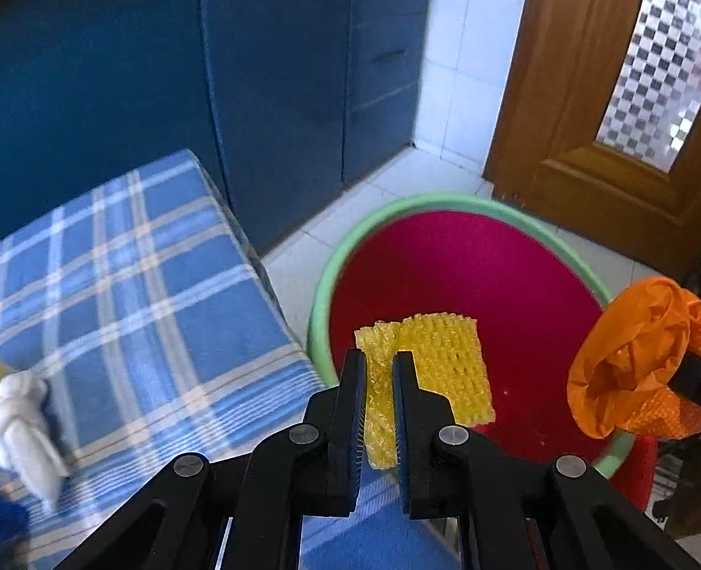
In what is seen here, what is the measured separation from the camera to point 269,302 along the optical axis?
0.723 ft

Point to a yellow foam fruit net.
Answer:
(445, 364)

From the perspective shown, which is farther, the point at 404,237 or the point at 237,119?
the point at 237,119

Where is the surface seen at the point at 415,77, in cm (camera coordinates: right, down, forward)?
(20.4, -67.4, 107.7)

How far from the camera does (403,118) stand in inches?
45.44

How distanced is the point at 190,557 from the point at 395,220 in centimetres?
26.3

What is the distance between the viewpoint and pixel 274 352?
0.198 metres

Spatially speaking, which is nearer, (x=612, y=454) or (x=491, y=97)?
(x=612, y=454)

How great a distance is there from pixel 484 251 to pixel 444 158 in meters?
1.062

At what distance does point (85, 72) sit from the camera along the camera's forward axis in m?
0.361

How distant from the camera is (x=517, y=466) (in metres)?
0.069

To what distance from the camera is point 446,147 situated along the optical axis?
1245 millimetres

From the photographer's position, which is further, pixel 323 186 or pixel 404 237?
pixel 323 186

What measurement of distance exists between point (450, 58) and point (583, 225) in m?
0.674

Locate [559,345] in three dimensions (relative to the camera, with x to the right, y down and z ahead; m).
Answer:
(0.197, 0.060, 0.315)

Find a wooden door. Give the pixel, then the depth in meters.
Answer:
(665,29), 0.488 meters

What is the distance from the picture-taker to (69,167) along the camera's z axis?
1.385 ft

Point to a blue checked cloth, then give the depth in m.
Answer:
(117, 285), 0.223 m

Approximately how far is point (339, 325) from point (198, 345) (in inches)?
3.71

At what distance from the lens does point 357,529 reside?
141 mm
